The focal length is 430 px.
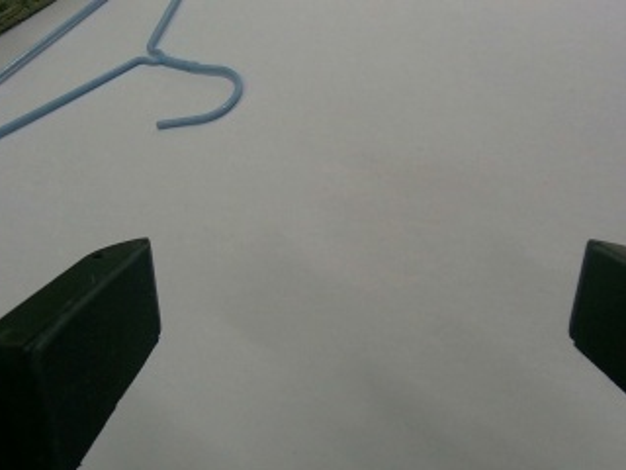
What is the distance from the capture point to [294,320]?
187 mm

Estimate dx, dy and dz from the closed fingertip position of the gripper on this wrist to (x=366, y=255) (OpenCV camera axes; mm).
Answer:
(14, 3, 85)

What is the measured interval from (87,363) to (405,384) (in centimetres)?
12.7

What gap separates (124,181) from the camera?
24.9 centimetres

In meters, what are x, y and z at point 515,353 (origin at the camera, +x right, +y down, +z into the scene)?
(0.079, 0.046, 0.164)

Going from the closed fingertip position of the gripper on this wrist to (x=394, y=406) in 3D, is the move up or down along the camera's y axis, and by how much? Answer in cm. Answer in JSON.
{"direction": "down", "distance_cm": 5.9}

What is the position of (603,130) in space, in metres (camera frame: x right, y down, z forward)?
(0.148, -0.053, 0.212)

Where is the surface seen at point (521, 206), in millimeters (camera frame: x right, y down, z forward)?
(98, -13, 197)

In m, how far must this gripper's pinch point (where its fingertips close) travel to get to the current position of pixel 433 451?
0.088

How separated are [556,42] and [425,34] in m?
0.079

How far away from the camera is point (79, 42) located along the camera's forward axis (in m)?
0.340

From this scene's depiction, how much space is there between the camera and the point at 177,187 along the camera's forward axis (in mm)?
240

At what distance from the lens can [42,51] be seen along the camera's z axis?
13.41 inches

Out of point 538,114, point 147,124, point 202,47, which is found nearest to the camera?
point 538,114

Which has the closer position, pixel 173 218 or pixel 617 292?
pixel 617 292

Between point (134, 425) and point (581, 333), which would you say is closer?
point (581, 333)

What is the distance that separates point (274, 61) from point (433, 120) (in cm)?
11.8

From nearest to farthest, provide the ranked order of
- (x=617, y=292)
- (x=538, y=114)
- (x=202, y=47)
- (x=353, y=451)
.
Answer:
(x=617, y=292), (x=353, y=451), (x=538, y=114), (x=202, y=47)

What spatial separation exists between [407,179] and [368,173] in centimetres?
2.1

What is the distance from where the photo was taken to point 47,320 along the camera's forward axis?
2.45 inches

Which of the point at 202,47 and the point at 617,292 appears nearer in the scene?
the point at 617,292

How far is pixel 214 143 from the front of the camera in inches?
9.97

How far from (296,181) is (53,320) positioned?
173 mm

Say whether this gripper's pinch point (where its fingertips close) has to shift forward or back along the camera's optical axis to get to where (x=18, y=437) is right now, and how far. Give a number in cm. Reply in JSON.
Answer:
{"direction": "back", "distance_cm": 5.4}

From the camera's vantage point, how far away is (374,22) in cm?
29.1

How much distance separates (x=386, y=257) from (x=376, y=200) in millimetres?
33

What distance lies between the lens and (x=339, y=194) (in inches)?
8.60
